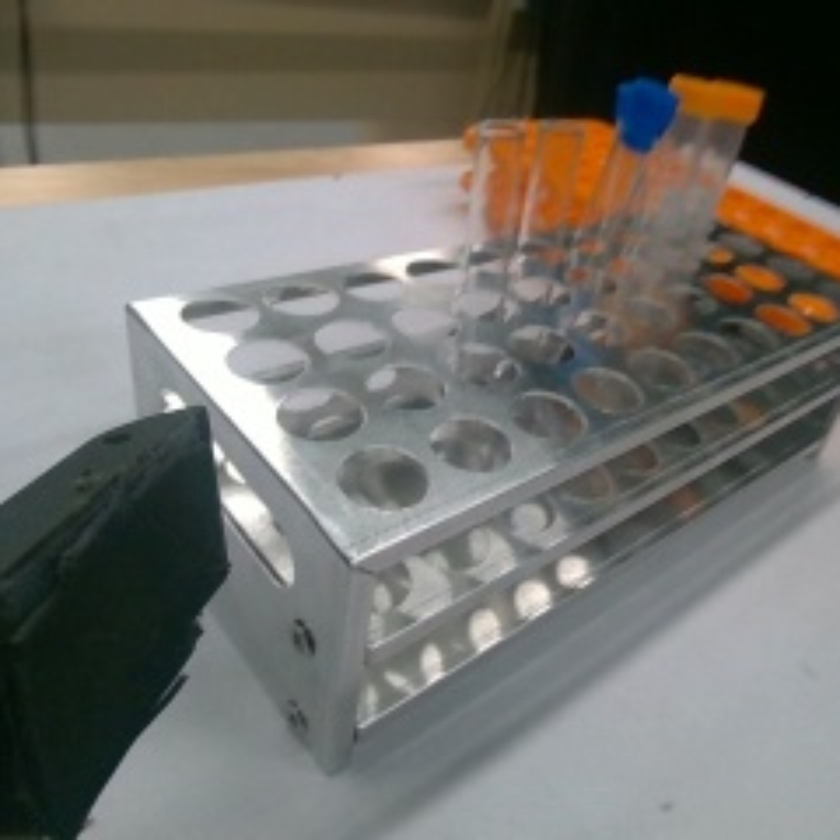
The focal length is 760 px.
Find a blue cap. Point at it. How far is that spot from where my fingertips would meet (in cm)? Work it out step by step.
Where the fingertips would meet: at (581, 433), depth ≈ 11.2 cm
Blue cap: at (645, 96), depth ≈ 24.1 cm
Forward = object depth - fingertip depth = 24.1 - 11.2 = 12.9 cm
Right of the fingertips ≈ 3.2 cm
Down from the fingertips ≈ -10.5 cm
Distance = √(forward² + right² + down²) = √(12.9² + 3.2² + (-10.5)²) = 16.9 cm
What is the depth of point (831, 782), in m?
0.202
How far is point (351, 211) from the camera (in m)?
0.442
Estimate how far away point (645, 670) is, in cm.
22.0
